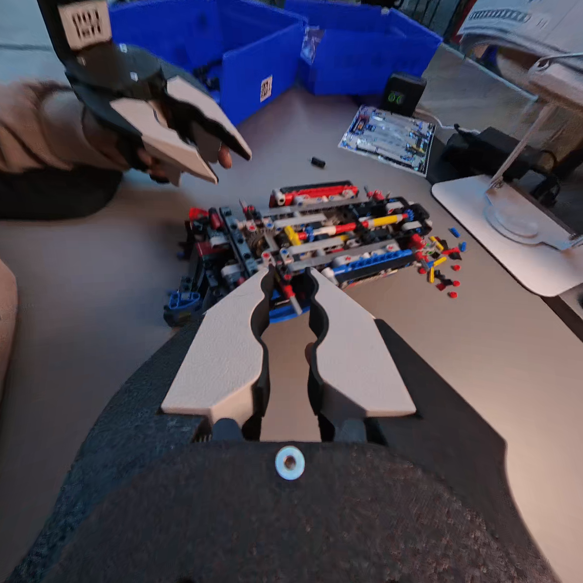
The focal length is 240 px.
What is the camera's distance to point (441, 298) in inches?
11.26

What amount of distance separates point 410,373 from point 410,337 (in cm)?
20.2

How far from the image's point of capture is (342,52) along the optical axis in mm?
471

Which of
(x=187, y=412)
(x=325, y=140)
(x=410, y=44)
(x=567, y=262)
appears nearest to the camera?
(x=187, y=412)

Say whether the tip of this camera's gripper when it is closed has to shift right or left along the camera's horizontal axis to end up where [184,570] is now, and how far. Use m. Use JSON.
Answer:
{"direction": "left", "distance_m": 0.016}

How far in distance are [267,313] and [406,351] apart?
0.055 metres

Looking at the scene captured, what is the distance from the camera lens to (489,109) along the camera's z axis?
2486 millimetres

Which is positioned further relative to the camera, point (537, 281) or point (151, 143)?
point (537, 281)

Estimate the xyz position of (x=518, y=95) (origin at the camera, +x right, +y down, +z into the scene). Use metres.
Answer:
(2.599, -2.238, 2.797)

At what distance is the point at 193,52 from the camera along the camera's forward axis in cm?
49.1

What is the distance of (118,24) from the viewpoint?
14.46 inches

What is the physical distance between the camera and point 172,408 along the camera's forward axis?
63 mm

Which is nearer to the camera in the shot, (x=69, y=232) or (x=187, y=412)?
(x=187, y=412)

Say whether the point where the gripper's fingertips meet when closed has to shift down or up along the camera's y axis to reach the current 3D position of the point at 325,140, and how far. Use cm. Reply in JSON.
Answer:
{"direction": "up", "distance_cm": 25.7}

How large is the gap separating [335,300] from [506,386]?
25.1 centimetres

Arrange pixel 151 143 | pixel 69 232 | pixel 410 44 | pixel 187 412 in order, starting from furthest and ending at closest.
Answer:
pixel 410 44, pixel 69 232, pixel 151 143, pixel 187 412

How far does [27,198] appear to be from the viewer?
0.260 metres

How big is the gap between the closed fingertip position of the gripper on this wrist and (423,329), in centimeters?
18.6

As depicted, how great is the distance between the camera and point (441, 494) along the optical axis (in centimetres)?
4.5

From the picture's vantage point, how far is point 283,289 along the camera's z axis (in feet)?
0.621

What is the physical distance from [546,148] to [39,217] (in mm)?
2846

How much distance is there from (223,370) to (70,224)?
12.48 inches

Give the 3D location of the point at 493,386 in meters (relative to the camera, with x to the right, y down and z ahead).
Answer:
(0.197, 0.093, 0.238)

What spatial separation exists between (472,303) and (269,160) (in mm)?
345

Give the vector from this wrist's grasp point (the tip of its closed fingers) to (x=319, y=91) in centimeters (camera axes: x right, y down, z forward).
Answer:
(5.9, -41.3, 36.9)

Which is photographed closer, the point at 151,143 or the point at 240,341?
the point at 240,341

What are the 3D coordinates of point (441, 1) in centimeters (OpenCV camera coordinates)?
(219.3, -424.3, 357.3)
